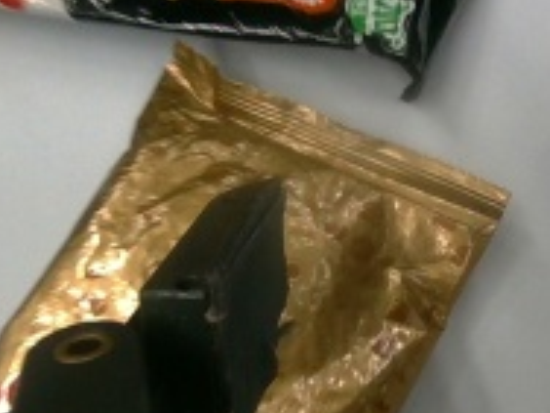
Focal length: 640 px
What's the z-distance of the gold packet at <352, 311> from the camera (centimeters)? Somewhere near 15.0 cm.
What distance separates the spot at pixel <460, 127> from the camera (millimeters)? Roughly 178 mm.
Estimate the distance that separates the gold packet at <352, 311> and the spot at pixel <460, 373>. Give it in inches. 1.4 in
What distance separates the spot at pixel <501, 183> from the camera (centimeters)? The camera is 17.2 cm from the spot at pixel <501, 183>.
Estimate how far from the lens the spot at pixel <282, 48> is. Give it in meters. Around 0.193 m.
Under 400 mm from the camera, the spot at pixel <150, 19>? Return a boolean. true
